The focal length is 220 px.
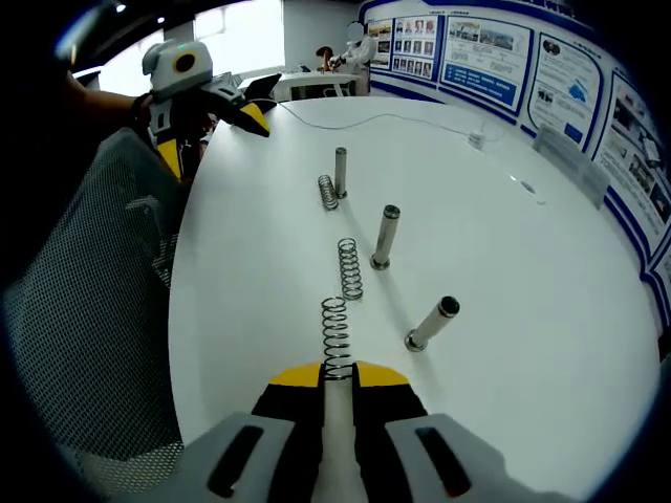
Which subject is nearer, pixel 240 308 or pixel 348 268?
pixel 240 308

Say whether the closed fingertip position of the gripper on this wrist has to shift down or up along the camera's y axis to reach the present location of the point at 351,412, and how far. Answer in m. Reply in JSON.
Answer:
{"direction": "down", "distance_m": 0.036}

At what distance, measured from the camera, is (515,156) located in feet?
1.429

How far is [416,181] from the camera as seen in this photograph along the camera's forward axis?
27.6 centimetres

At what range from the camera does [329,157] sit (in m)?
0.312

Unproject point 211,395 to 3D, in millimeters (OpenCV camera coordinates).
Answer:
(-90, 97, 113)

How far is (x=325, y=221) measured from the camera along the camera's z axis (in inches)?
8.65

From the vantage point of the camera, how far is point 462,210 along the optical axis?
9.56 inches

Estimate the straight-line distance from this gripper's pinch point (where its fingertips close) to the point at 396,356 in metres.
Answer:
0.038

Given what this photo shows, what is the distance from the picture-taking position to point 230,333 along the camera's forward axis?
0.145m

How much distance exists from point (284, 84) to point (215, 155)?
6.132 feet

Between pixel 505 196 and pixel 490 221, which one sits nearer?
pixel 490 221

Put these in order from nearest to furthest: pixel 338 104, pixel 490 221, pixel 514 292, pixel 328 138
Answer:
pixel 514 292
pixel 490 221
pixel 328 138
pixel 338 104

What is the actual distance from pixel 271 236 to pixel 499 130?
3.334ft

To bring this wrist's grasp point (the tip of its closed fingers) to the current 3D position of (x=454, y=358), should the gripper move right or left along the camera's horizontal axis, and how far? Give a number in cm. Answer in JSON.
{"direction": "right", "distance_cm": 8.0}

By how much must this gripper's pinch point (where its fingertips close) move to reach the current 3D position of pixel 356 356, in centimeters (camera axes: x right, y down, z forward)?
(0.8, 0.5, 1.3)

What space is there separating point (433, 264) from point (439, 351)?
0.264ft

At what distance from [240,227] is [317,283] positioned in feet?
0.354

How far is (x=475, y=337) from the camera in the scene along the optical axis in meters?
0.143

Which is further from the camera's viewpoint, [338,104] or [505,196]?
[338,104]

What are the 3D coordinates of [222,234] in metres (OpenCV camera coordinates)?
(-0.123, -0.025, 0.208)

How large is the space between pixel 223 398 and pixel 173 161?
0.205m

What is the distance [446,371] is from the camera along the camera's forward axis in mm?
129

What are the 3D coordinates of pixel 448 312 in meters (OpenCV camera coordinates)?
(0.054, 0.027, 0.098)

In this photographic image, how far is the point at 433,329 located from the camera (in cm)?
11.3

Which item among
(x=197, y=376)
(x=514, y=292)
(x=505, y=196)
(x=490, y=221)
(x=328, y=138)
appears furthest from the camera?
(x=328, y=138)

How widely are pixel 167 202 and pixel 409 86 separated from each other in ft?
11.698
